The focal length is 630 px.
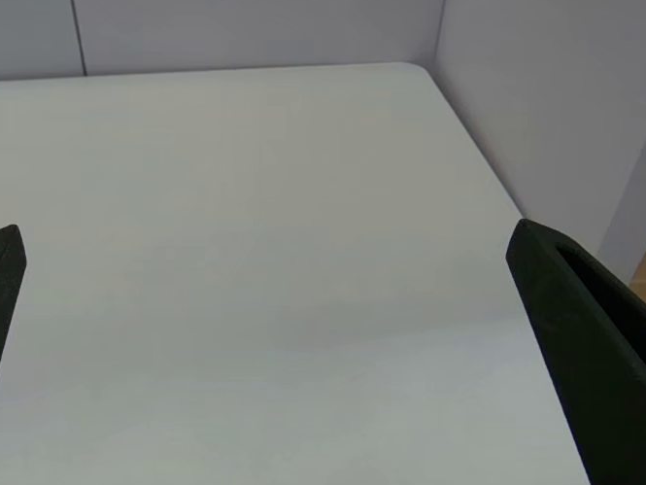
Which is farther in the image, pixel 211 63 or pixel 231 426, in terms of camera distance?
pixel 211 63

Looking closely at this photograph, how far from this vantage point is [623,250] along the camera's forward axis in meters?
0.42

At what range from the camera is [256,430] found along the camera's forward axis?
322 millimetres

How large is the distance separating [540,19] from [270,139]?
0.746ft

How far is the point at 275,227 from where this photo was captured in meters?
0.47

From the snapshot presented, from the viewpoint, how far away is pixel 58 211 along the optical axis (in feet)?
1.54

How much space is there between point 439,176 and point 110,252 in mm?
271

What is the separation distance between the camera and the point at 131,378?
0.34 meters

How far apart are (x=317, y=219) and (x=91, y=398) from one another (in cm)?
21.8

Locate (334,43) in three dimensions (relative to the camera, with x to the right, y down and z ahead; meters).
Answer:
(0.008, -0.208, 0.678)

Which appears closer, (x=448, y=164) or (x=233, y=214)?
(x=233, y=214)

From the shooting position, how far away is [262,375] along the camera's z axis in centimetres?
35.1

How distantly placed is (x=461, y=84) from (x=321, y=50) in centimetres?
15.0

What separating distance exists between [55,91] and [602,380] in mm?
655

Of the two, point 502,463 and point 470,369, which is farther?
point 470,369

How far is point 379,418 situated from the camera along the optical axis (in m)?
0.34

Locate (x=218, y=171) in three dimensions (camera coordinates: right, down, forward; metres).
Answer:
(-0.090, -0.060, 0.527)

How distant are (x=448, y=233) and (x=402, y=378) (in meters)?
0.15

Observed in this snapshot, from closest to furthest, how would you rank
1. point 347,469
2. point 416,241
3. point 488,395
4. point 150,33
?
point 347,469, point 488,395, point 416,241, point 150,33

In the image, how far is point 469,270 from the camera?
439mm

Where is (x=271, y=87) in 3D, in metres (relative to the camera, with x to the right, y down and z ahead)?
(-0.056, -0.160, 0.662)

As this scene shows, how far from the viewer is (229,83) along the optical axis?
66.8 cm

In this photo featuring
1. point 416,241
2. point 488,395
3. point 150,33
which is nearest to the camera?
point 488,395
